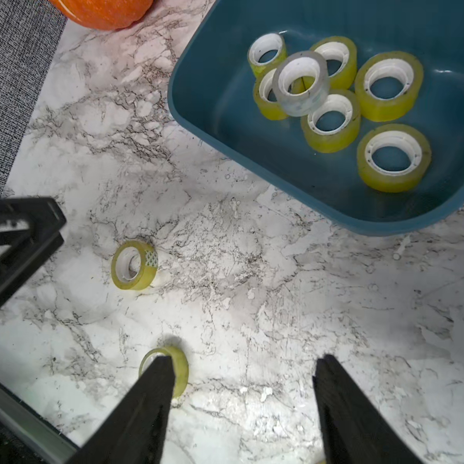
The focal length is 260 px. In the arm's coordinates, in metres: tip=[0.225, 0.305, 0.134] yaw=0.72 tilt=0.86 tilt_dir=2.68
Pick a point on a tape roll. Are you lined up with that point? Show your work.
Tape roll: pixel (398, 65)
Going straight down, the gripper lands at: (310, 345)
Gap right in the picture ≈ 0.088 m
Gap up in the picture ≈ 0.200 m
Picture right, in the arm's axes = (cos(yaw), sin(yaw)) = (cos(0.72), sin(0.72)) = (0.752, 0.659)
Picture up, in the arm's axes = (-sin(yaw), cos(yaw)) = (-0.659, 0.752)
Move = gap right * picture right + gap up * picture up = 0.088 * (0.752, 0.659) + 0.200 * (-0.659, 0.752) = (-0.066, 0.208) m
New position = tip + move = (0.225, 0.305) + (-0.066, 0.208) = (0.159, 0.513) m
Distance to move = sqrt((-0.066)^2 + 0.208^2) = 0.218 m
Lined up (within 0.02 m)? 0.218 >= 0.02, so no
